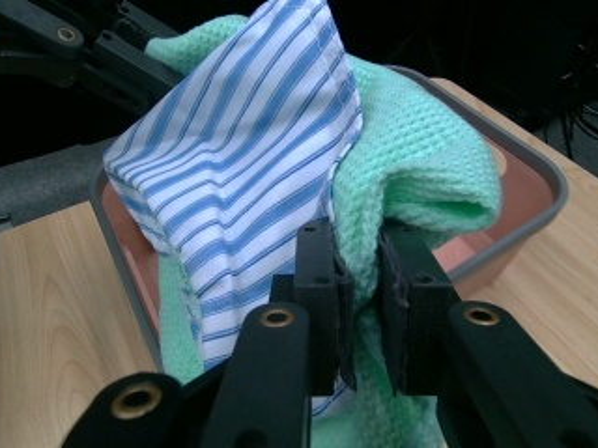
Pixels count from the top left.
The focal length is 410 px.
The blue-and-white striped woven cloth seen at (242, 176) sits 0.127m from the camera.
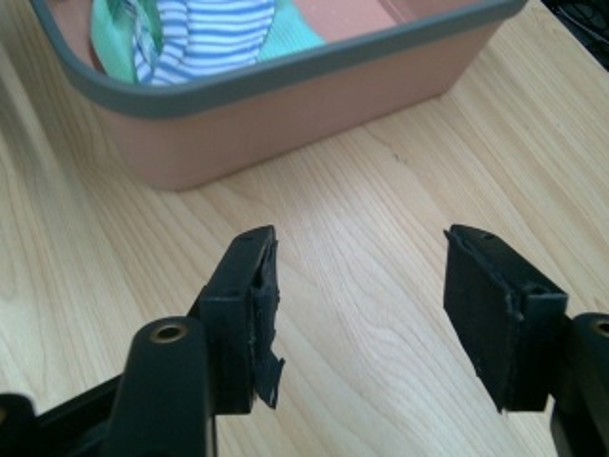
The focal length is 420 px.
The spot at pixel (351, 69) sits 0.208m from the camera.
